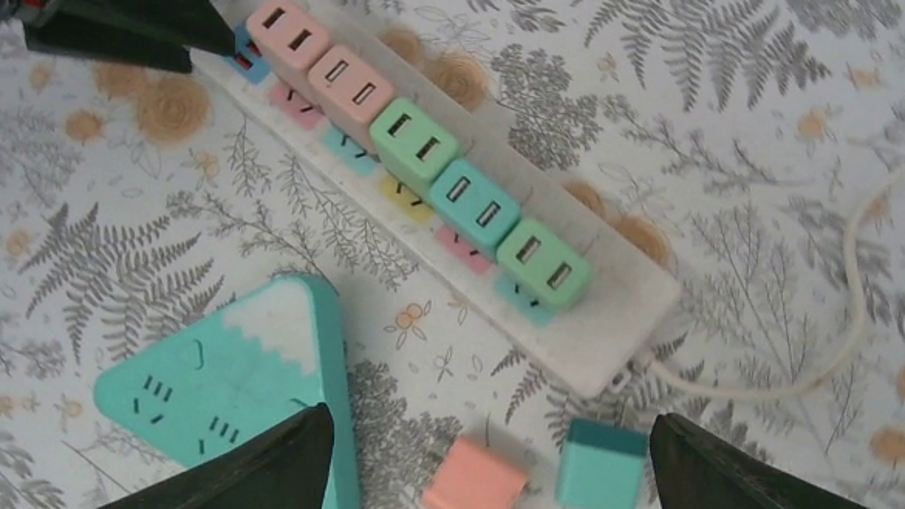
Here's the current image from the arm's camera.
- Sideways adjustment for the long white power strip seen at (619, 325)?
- Estimate: 6.3 centimeters to the right.
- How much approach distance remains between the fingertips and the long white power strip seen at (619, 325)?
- 12.8 centimeters more.
